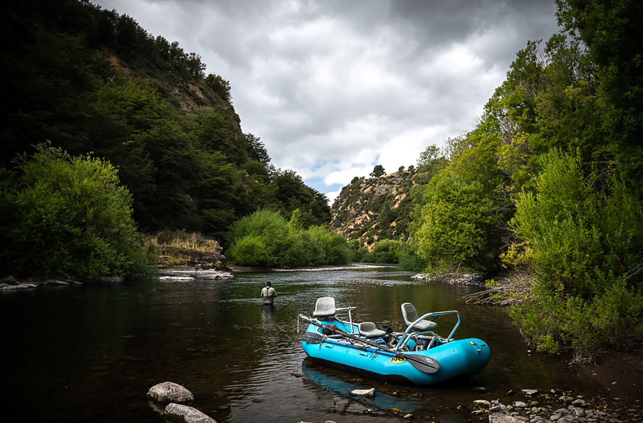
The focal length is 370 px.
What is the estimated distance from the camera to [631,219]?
10.2 m

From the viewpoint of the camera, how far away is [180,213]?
4747 centimetres

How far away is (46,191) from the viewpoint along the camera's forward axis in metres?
23.8

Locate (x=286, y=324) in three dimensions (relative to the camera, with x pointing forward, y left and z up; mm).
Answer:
(14688, 1356, -4425)

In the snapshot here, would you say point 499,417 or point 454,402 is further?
point 454,402

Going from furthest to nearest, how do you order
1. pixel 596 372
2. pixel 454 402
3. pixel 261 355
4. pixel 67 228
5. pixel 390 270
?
1. pixel 390 270
2. pixel 67 228
3. pixel 261 355
4. pixel 596 372
5. pixel 454 402

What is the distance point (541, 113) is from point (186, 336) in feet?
64.8

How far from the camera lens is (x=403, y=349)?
28.2 feet

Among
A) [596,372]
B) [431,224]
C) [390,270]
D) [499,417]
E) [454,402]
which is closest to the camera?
[499,417]

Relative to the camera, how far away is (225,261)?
4450 cm

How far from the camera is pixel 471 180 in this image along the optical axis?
2875cm

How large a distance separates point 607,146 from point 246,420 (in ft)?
49.6

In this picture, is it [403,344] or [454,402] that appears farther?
[403,344]

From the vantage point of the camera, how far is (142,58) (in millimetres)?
78938

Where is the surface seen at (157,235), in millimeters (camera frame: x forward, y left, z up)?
(39375, 17218, -2564)

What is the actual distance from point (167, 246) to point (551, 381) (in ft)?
117

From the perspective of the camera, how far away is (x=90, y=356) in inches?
384

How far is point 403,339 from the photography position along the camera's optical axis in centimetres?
842

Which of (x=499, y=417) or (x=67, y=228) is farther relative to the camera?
(x=67, y=228)

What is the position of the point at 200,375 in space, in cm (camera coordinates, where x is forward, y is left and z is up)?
(863, 280, -377)

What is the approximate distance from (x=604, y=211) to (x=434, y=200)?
18.5m

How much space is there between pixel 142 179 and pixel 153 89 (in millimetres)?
27841

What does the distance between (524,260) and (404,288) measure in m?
16.9
